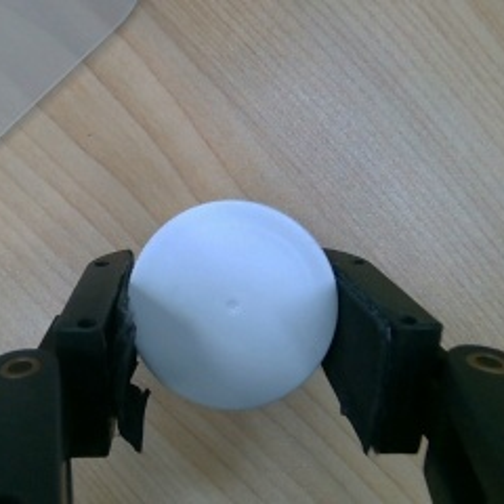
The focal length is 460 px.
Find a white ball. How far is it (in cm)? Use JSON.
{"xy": [232, 288], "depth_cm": 8.4}
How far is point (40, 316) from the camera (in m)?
0.140
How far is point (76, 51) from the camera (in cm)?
13.8
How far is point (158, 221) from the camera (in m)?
0.139
